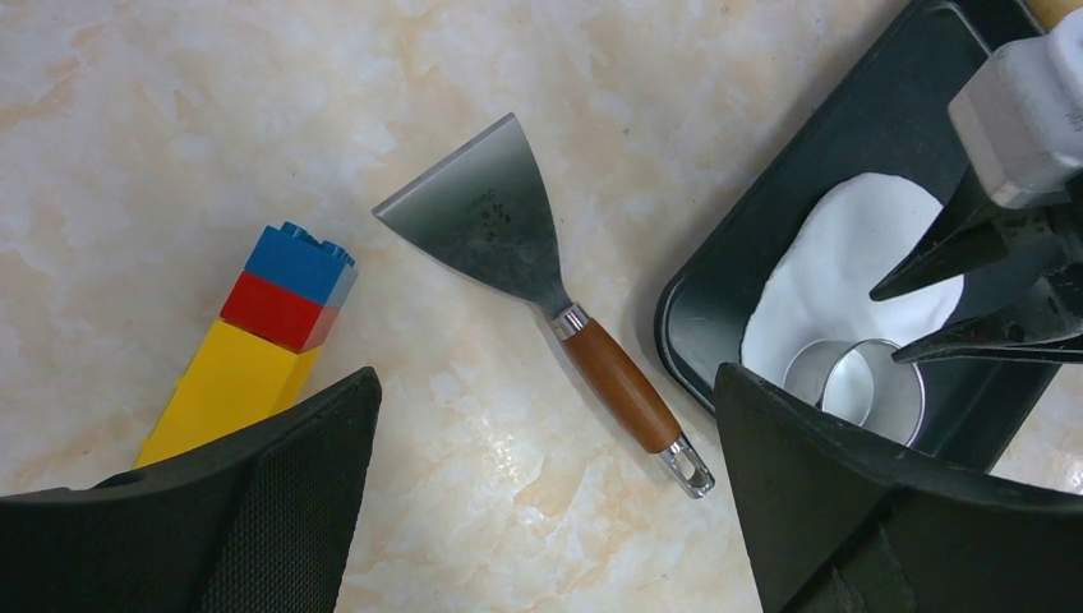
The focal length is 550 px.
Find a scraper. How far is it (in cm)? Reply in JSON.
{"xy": [471, 213], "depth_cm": 28.4}
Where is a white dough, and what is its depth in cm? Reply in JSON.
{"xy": [866, 224], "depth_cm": 33.9}
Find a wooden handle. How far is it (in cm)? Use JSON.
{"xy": [611, 370], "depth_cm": 28.0}
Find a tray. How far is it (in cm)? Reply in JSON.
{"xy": [878, 130], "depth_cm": 35.4}
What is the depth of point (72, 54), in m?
0.243
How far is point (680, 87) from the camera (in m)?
0.319
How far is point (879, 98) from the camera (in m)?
0.354
